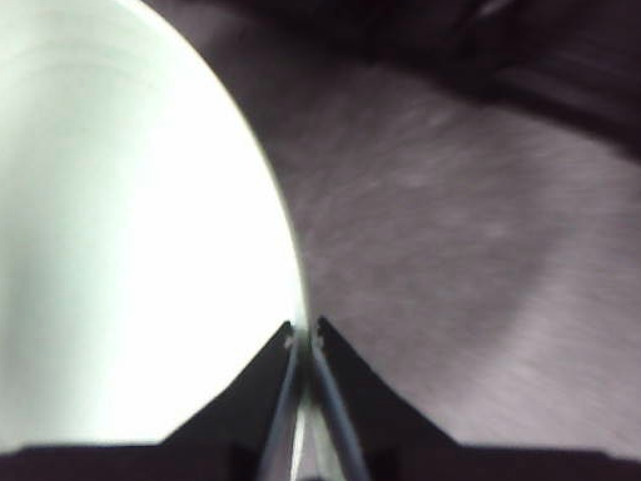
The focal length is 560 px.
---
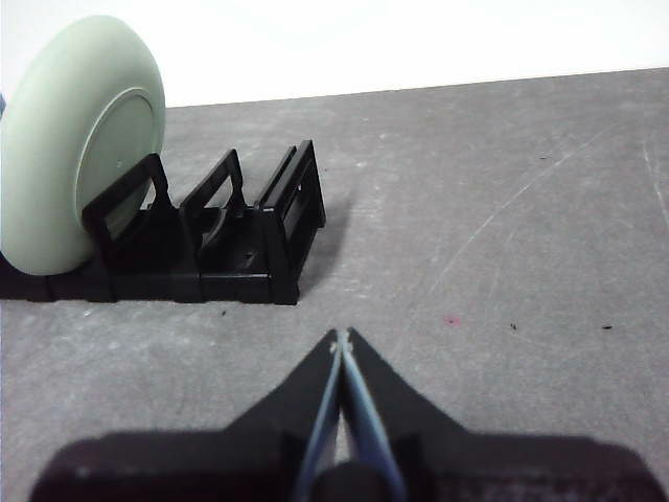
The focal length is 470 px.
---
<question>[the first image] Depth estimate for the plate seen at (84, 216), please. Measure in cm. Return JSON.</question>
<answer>{"answer_cm": 19.6}</answer>
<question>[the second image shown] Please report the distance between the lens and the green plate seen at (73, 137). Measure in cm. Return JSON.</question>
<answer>{"answer_cm": 29.0}</answer>
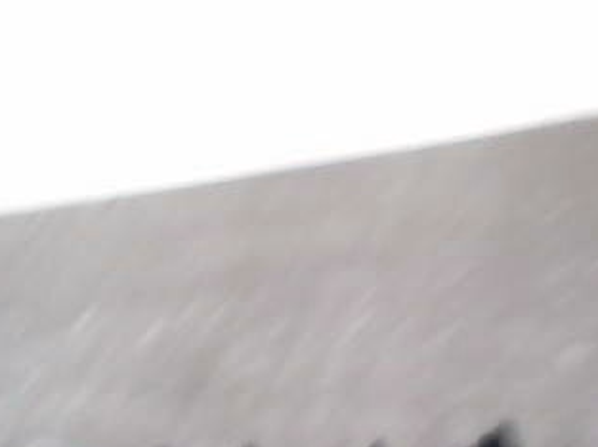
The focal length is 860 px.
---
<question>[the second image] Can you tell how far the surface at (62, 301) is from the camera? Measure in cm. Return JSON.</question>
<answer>{"answer_cm": 37.2}</answer>
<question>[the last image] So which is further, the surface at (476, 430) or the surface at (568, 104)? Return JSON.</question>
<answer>{"answer": "surface at (568, 104)"}</answer>
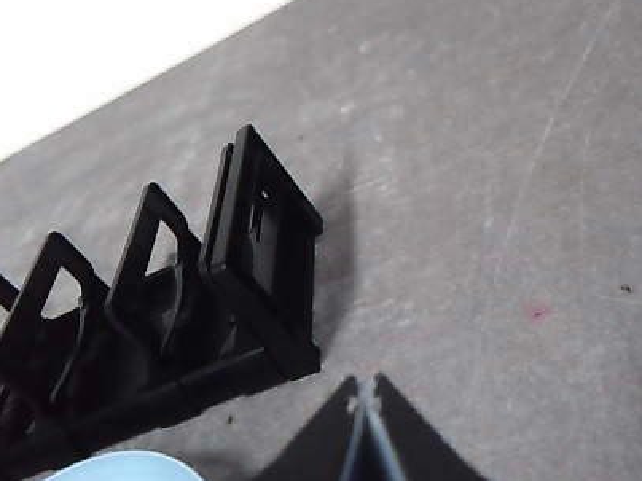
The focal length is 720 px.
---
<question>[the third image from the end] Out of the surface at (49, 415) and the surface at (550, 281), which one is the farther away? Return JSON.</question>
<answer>{"answer": "surface at (550, 281)"}</answer>
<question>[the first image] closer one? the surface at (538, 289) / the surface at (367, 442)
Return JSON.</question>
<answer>{"answer": "surface at (367, 442)"}</answer>
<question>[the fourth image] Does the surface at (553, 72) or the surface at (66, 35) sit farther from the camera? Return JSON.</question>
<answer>{"answer": "surface at (66, 35)"}</answer>
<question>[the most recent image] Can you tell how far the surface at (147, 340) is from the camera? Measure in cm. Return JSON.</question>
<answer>{"answer_cm": 35.4}</answer>
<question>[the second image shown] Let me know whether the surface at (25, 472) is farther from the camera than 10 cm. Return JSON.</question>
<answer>{"answer": true}</answer>
